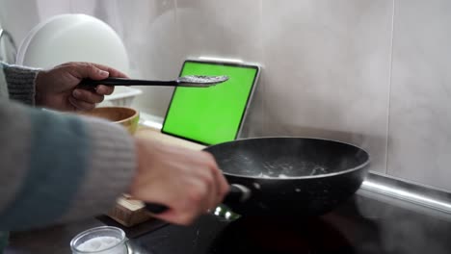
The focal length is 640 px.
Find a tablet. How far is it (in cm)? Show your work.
Position in the image: (211, 103)
Opposite edges: (172, 135), (255, 64)
Apparent size = sqrt((255 - 172)^2 + (135 - 64)^2) = 109 px
Physical size: about 26.1 cm
Depth = focal length * physical size / apparent size = 640 * 26.1 / 109 = 153.2 cm
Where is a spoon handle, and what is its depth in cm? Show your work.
Position in the image: (126, 82)
Opposite edges: (80, 82), (178, 83)
Apparent size = sqrt((178 - 80)^2 + (83 - 82)^2) = 98 px
Physical size: about 19.9 cm
Depth = focal length * physical size / apparent size = 640 * 19.9 / 98 = 130.0 cm
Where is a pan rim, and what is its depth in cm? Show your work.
Position in the image: (298, 178)
Opposite edges: (203, 149), (369, 161)
Apparent size = sqrt((369 - 203)^2 + (161 - 149)^2) = 166 px
Physical size: about 26.6 cm
Depth = focal length * physical size / apparent size = 640 * 26.6 / 166 = 102.6 cm
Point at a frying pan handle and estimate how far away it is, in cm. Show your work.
Position in the image: (229, 198)
Opposite edges: (146, 209), (250, 191)
Apparent size = sqrt((250 - 146)^2 + (209 - 191)^2) = 106 px
Physical size: about 15.1 cm
Depth = focal length * physical size / apparent size = 640 * 15.1 / 106 = 91.2 cm
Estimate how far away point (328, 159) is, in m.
1.214
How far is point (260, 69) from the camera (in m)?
1.409
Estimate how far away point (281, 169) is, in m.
1.240
